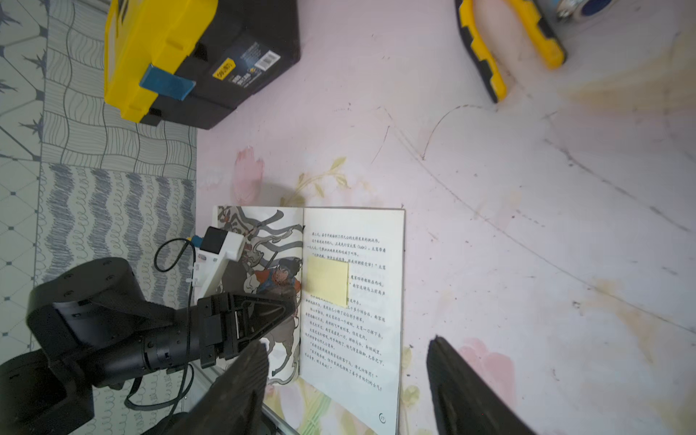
Where would the book be in the camera's coordinate system (x right, y down, z forward)? Give x, y, z in cm.
(-0.9, 16.0, 31.4)
Work out the vector from the gripper's fingertips to the pale yellow sticky note, giving x, y, z in cm along the camera axes x right, y down, z forward.
(-2.4, 2.4, 23.3)
